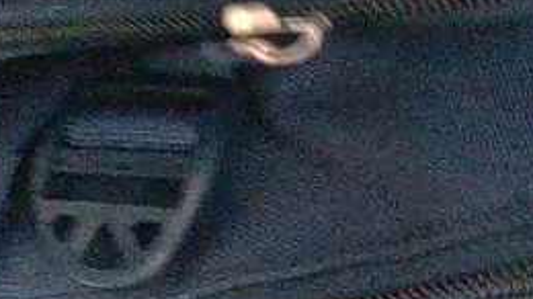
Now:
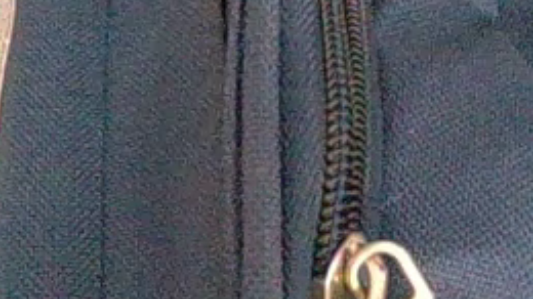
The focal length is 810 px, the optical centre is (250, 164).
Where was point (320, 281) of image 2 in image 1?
moved
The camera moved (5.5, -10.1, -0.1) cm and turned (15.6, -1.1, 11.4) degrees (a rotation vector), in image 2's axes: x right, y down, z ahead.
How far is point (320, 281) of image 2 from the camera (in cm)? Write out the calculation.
Same point in image 1: it moved, so can't triangulate
Depth by eye ≈ 10.4 cm
